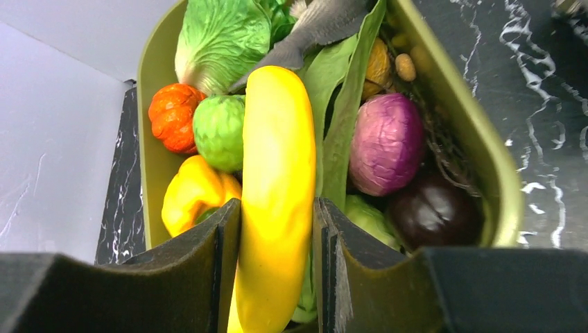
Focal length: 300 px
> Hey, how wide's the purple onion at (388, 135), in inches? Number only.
1.9
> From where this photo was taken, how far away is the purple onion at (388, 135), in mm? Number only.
198
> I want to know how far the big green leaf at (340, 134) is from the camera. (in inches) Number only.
8.4
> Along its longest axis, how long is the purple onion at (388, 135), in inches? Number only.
2.8
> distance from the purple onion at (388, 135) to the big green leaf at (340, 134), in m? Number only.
0.033
